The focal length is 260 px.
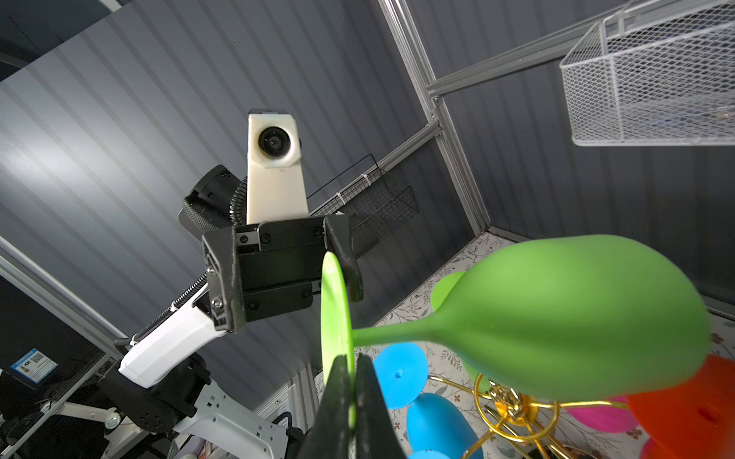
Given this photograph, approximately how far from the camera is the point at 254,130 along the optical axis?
176 millimetres

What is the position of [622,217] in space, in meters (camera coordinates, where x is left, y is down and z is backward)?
(-0.528, -0.012, -0.504)

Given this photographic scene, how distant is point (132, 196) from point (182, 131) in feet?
0.583

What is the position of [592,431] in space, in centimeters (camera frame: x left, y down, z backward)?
(-36.5, 29.7, -39.4)

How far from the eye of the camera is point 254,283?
7.78 inches

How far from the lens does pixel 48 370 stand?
2.090 feet

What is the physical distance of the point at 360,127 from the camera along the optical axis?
71.7cm

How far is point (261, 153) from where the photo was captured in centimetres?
18.4

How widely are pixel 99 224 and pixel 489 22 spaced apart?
0.918 meters

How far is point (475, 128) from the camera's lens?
0.694 metres

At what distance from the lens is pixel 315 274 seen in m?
0.214

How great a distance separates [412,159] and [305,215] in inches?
25.17

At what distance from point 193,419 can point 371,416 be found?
47.8 centimetres

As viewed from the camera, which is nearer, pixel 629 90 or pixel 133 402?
pixel 629 90

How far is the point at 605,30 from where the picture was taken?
1.122 ft

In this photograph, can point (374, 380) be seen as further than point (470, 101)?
No

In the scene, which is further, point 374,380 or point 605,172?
point 605,172
